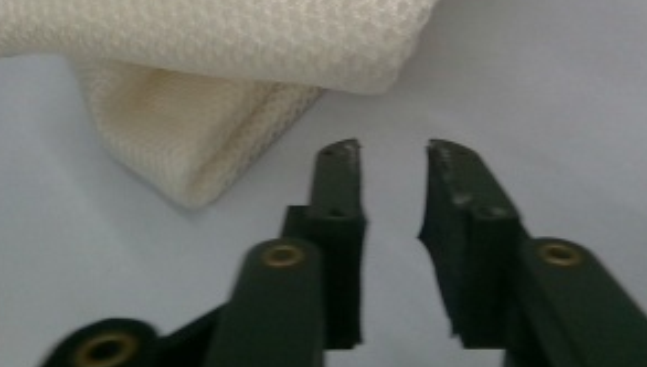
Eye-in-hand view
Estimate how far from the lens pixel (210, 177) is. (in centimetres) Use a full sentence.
Pixel (210, 177) has a depth from the camera of 18.2 centimetres.

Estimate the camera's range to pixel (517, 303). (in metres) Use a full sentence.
From where the picture was taken, pixel (517, 303) is about 0.072 metres away.

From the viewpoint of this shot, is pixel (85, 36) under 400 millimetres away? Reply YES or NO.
YES

